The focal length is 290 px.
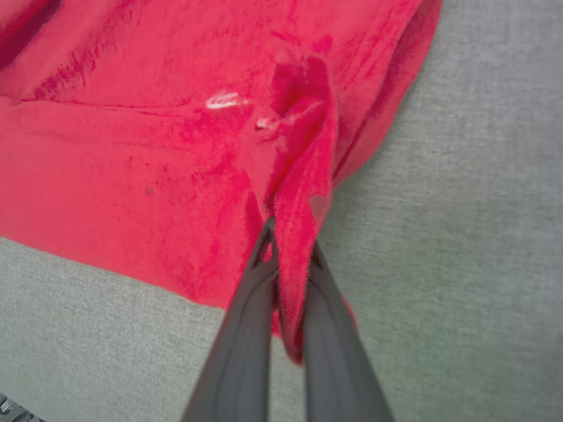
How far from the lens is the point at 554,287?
0.329 ft

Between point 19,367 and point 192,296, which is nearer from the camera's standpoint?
point 192,296

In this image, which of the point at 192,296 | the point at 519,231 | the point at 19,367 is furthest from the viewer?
the point at 19,367

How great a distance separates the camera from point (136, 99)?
0.151 meters

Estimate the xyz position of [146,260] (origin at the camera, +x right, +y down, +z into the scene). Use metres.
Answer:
(-0.068, 0.025, 0.145)

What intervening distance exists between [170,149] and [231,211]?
4.4cm

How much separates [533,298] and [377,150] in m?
0.080

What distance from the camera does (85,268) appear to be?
0.159 m

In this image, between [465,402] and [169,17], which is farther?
[169,17]

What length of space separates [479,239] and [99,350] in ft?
0.639

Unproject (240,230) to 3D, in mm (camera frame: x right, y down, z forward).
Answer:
(-18, 9, 126)

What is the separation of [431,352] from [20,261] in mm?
231

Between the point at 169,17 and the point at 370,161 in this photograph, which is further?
the point at 169,17

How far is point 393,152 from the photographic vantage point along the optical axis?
0.384 feet

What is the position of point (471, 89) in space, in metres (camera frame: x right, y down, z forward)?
(0.076, -0.049, 0.112)

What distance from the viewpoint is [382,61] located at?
0.113 metres

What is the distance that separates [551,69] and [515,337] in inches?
4.09

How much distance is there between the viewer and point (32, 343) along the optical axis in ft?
0.565

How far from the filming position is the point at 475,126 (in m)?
0.110

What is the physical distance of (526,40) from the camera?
0.109m

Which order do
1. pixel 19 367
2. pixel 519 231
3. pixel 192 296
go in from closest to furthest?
pixel 519 231 → pixel 192 296 → pixel 19 367

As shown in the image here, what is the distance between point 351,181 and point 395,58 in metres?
0.053

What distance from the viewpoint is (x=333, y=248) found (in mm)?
121
